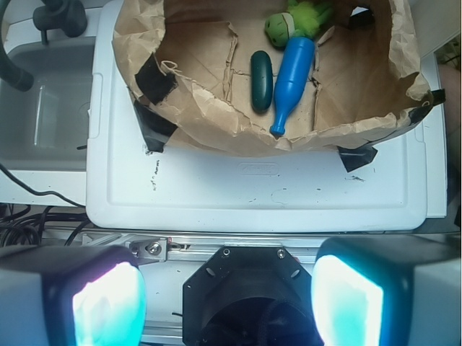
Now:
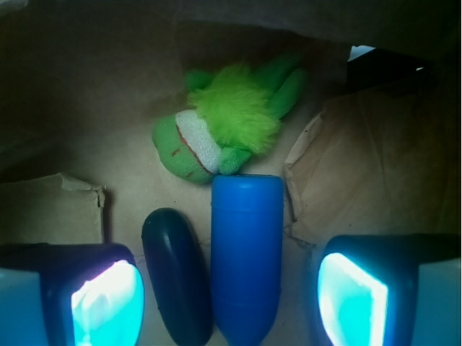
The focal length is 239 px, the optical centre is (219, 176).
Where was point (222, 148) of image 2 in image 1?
[296, 29]
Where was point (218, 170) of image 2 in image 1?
[293, 35]
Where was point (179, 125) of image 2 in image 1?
[283, 14]
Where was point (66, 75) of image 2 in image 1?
out of view
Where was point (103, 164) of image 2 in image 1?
[237, 30]
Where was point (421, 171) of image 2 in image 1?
[370, 62]
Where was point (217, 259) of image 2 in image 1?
[284, 66]
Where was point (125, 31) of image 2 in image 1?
out of view
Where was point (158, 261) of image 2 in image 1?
[258, 65]
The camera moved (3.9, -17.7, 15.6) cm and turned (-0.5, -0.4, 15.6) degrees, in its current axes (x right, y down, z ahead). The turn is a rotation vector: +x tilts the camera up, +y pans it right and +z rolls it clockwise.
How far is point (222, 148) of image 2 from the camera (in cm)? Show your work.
In image 1: (296, 29)
Lens distortion: too large to triangulate
Estimated depth ≈ 10.7 cm
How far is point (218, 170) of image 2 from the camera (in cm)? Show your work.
In image 1: (293, 35)
Lens distortion: too large to triangulate
Estimated depth ≈ 10.8 cm
